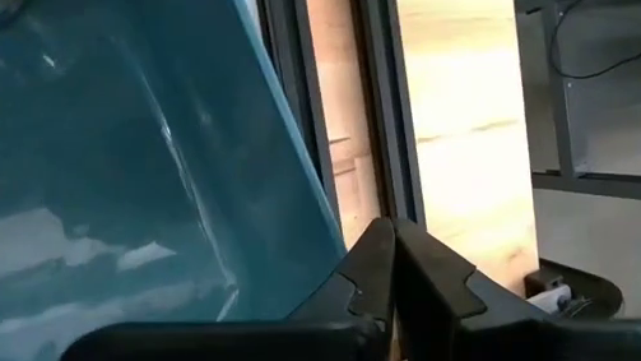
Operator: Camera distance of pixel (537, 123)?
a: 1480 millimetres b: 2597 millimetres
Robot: a
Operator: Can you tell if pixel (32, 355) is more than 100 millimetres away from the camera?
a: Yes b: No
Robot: a
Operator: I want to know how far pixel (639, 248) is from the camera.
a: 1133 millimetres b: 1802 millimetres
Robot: b
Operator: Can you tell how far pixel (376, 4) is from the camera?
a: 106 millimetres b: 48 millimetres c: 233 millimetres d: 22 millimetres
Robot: c
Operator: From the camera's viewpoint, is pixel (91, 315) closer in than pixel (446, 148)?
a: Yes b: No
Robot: a
